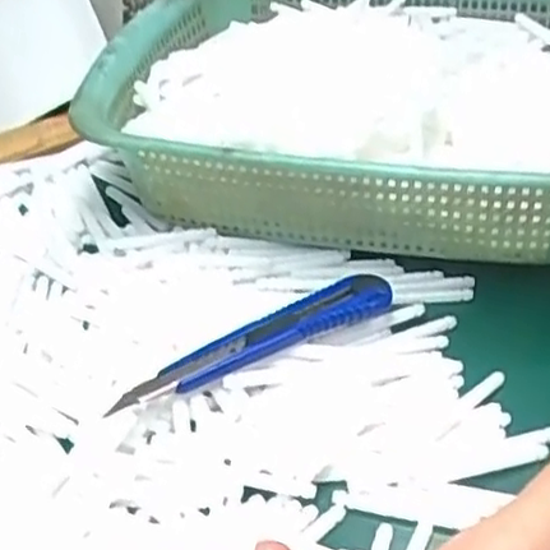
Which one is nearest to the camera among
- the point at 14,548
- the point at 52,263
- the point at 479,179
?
the point at 14,548

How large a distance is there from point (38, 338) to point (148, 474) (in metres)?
0.10

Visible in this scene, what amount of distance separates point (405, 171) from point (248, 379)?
0.383 ft

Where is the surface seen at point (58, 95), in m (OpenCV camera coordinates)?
(-0.137, -0.114, 0.538)

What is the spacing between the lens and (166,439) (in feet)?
1.18

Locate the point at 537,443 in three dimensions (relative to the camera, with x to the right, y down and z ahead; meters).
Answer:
(0.112, 0.072, 0.350)

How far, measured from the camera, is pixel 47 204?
1.611 ft

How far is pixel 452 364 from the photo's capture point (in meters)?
0.38

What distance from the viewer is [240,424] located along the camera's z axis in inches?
14.25

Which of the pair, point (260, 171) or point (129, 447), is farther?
point (260, 171)

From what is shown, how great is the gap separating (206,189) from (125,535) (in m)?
0.18

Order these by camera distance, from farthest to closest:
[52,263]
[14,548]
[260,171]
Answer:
[52,263]
[260,171]
[14,548]

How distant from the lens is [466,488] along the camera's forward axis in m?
0.34

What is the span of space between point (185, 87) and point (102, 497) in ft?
0.80

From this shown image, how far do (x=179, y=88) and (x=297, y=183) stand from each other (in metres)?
0.12

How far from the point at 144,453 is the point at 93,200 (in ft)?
0.61

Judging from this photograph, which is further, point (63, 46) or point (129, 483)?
point (63, 46)

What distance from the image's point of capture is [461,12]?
0.53 m

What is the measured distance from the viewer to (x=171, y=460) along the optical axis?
0.35m

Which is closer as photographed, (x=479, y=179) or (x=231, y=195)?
(x=479, y=179)

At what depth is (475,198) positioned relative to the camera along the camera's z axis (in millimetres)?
387

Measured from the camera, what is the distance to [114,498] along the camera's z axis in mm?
342

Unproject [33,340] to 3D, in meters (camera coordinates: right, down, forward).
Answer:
(-0.114, 0.031, 0.405)
